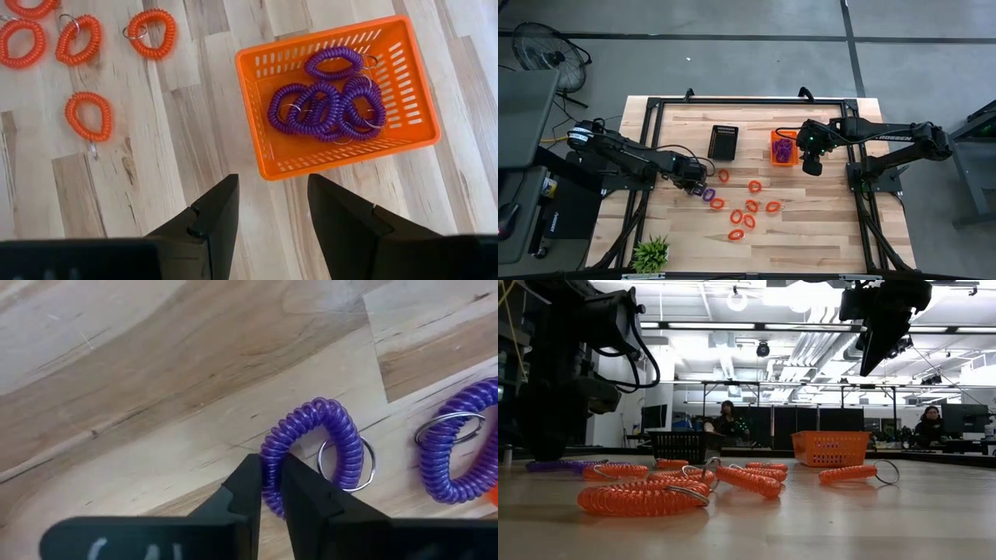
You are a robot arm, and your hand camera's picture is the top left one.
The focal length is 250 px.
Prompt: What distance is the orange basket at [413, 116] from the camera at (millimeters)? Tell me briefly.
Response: Roughly 227 millimeters.

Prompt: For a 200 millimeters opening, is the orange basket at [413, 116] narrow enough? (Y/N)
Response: Y.

